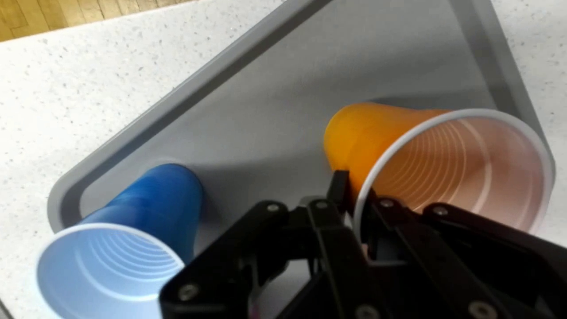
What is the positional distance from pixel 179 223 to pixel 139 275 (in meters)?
0.06

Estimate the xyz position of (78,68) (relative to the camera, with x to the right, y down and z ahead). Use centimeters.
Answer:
(-16.8, -7.1, 26.1)

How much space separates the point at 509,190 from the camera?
0.572 feet

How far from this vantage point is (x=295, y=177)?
30.6 cm

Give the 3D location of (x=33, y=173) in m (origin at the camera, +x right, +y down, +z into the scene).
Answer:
(-0.229, 0.016, 0.292)

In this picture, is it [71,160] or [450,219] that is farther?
[71,160]

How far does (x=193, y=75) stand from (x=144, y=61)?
4.6 centimetres

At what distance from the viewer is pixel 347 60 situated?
0.879ft

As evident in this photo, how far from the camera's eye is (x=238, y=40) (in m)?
0.24

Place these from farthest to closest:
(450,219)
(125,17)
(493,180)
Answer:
1. (125,17)
2. (493,180)
3. (450,219)

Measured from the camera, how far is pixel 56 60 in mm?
258

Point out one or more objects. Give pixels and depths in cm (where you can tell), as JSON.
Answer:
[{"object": "orange cup", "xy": [429, 164]}, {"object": "gray tray", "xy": [248, 115], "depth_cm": 28.1}, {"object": "blue cup", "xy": [128, 241]}]

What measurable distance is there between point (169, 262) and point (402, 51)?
25.3 cm

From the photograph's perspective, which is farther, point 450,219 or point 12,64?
point 12,64

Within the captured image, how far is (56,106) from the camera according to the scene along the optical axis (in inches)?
10.66

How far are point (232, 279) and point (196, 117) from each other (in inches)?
8.30

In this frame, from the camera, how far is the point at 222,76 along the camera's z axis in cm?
25.9

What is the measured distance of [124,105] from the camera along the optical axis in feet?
0.90
